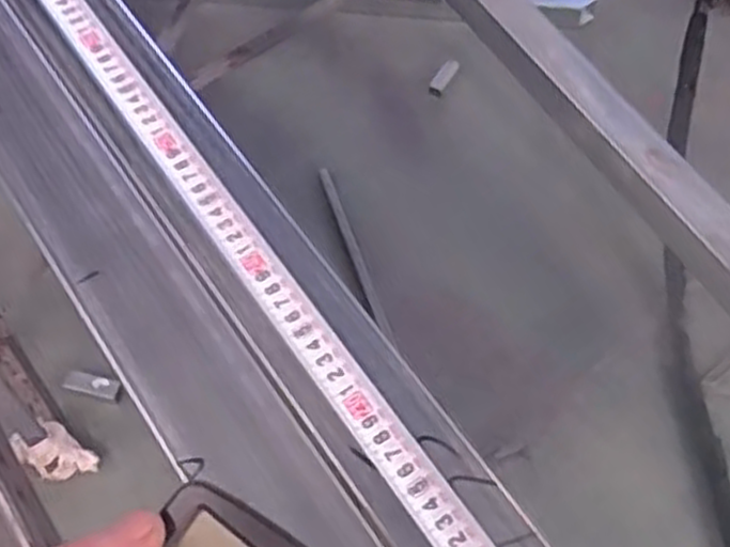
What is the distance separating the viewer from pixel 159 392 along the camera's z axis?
42.8cm

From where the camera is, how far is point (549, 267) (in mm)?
1483

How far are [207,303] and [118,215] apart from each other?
7.7cm

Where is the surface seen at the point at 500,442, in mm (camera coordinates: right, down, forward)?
(214, 267, 1317)

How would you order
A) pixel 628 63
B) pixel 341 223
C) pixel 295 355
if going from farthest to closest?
pixel 628 63 → pixel 341 223 → pixel 295 355

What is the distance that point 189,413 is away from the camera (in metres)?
0.420

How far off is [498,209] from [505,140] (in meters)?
0.147

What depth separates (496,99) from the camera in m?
1.621

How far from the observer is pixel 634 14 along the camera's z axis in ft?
5.623

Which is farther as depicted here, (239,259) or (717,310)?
(717,310)

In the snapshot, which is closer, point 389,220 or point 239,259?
point 239,259

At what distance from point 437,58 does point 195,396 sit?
1.349m

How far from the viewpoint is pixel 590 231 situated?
150.2 centimetres

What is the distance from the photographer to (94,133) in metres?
0.501

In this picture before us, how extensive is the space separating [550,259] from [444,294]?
0.204 meters

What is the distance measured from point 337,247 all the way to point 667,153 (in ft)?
2.890

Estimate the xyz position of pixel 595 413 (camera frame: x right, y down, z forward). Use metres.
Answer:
(0.370, 0.225, 1.329)

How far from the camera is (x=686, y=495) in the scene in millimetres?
1254

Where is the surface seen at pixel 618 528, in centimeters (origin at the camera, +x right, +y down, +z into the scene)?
(38.0, 38.2, 124.2)

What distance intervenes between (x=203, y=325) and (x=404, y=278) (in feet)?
3.426

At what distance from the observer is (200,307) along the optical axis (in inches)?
17.78

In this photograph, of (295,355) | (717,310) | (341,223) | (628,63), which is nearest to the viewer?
(295,355)
